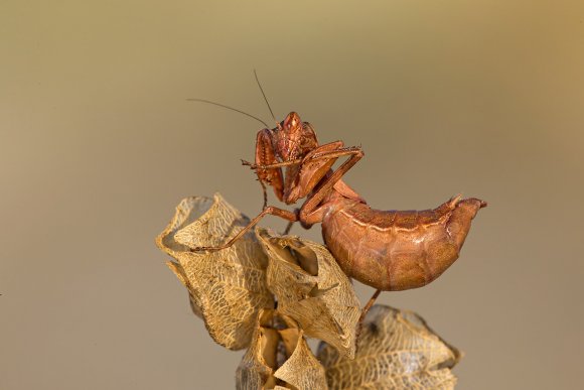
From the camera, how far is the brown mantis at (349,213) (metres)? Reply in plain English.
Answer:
The estimated depth of the brown mantis at (349,213) from the camera is 0.122 meters.
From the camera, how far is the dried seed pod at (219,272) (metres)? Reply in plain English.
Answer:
The estimated depth of the dried seed pod at (219,272) from the camera is 0.104 meters.
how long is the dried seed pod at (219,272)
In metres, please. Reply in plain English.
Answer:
The length of the dried seed pod at (219,272) is about 0.015 meters.
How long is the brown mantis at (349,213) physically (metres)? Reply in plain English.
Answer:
At its longest, the brown mantis at (349,213) measures roughly 0.029 meters.
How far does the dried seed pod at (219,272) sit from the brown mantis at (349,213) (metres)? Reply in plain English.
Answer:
In the real scene, the brown mantis at (349,213) and the dried seed pod at (219,272) are separated by 0.023 meters, point to point.
